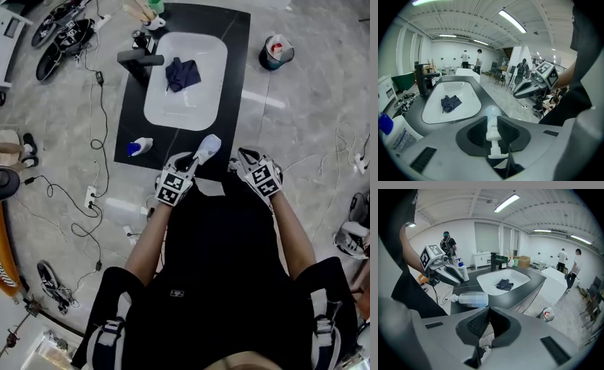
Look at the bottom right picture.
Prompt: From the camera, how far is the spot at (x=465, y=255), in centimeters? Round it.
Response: ~247 cm

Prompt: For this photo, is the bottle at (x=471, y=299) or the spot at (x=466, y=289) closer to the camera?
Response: the bottle at (x=471, y=299)

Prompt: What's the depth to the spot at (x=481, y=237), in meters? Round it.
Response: ~2.46 m

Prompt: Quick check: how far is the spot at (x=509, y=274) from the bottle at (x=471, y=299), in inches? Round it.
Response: ~21 in

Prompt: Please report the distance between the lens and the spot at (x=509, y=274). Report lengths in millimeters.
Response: ~607 mm

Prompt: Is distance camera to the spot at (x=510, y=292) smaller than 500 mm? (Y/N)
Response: Y

